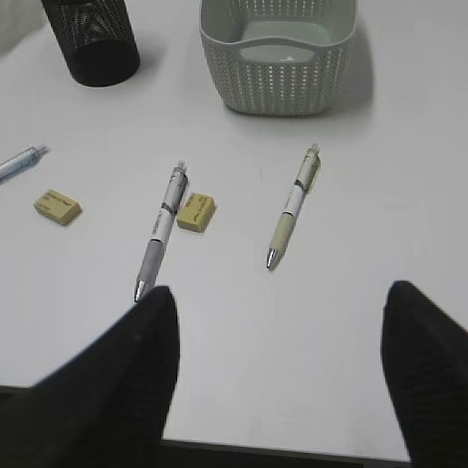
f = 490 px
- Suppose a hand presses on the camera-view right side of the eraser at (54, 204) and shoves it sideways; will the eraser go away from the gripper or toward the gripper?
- away from the gripper
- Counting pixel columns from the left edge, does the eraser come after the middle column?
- no
